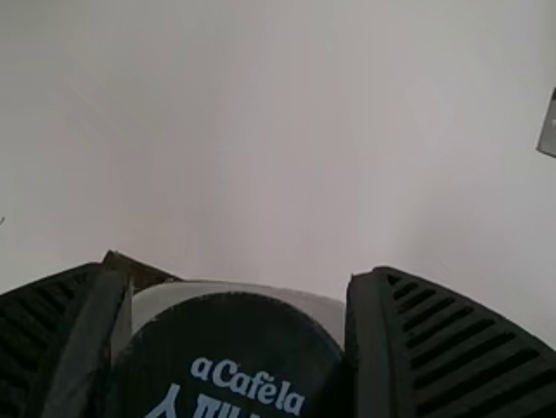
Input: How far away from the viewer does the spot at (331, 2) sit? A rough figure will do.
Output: Looking through the camera, the spot at (331, 2) is about 37 centimeters away.
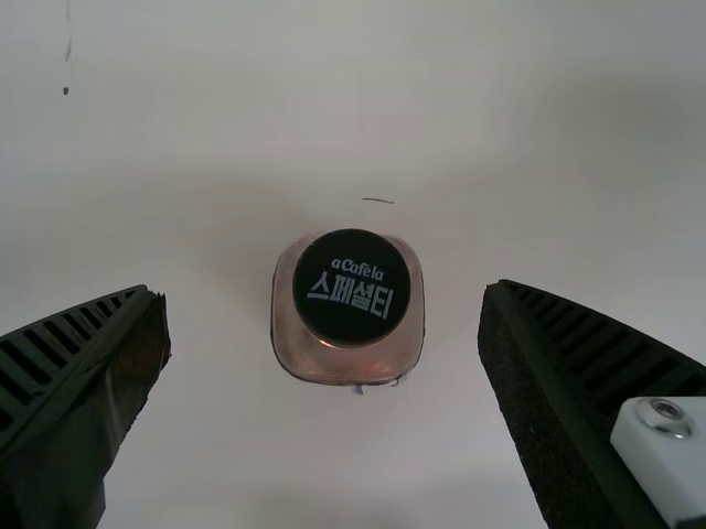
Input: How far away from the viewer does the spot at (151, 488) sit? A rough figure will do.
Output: Looking through the camera, the spot at (151, 488) is about 27 centimeters away.
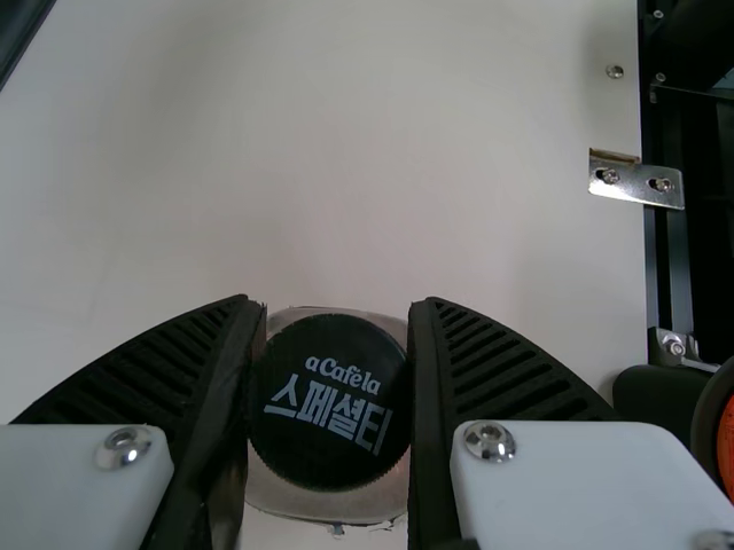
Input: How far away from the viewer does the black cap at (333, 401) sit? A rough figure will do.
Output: Looking through the camera, the black cap at (333, 401) is about 10 centimeters away.
